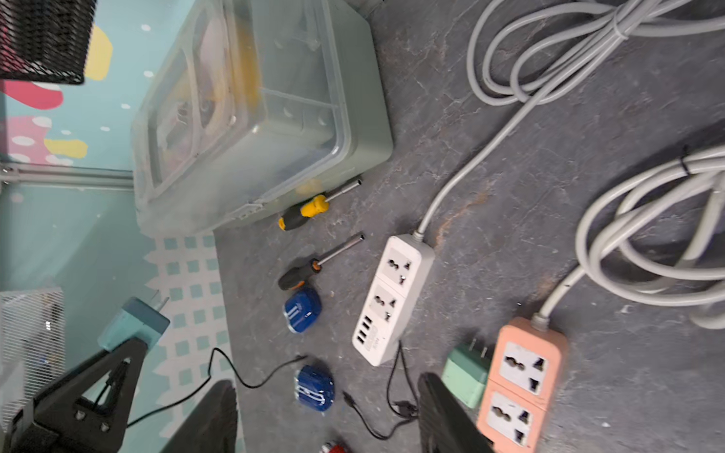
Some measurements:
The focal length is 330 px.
Q: the spot at x=31, y=212 further than 100 cm from cam
Yes or no?
A: No.
Q: Tell me the distance from the camera to the spot at x=626, y=271. Use cm.
A: Roughly 29.6 cm.
Q: Along the viewing direction, how far away is the spot at x=329, y=320, in cm?
A: Roughly 52.6 cm.
Q: Tell me which of the spot at x=515, y=81 and the spot at x=448, y=117 sits nearer to the lens.
A: The spot at x=515, y=81.
